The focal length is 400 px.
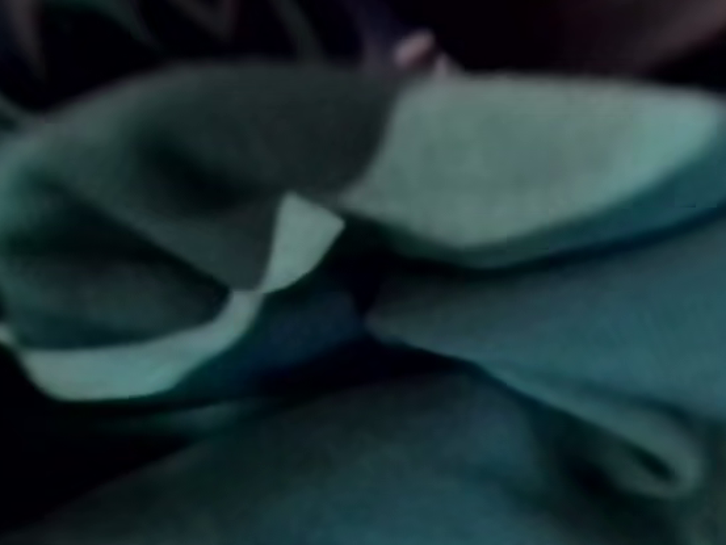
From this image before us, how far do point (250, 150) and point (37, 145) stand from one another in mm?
30

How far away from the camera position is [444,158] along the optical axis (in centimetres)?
6.1

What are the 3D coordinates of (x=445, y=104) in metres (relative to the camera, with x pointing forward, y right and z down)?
(0.061, 0.013, -0.026)

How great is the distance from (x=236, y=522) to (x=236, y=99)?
67mm

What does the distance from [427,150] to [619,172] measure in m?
0.027

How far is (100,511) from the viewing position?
70 millimetres

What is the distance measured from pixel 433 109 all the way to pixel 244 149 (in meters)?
0.031

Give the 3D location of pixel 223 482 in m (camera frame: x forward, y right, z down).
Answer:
(0.067, -0.023, 0.035)

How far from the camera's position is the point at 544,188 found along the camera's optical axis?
57 millimetres

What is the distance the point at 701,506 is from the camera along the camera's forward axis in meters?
0.057

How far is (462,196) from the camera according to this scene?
6.1 cm

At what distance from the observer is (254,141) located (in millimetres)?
67

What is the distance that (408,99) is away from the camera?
6.2 centimetres

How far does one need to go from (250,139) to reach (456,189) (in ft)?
0.114

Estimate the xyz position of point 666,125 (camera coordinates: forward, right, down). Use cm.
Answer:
(4.9, 3.9, -1.9)

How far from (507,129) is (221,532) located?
76 millimetres

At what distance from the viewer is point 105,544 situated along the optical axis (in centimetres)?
6.7

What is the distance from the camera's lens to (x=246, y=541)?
6.2 cm
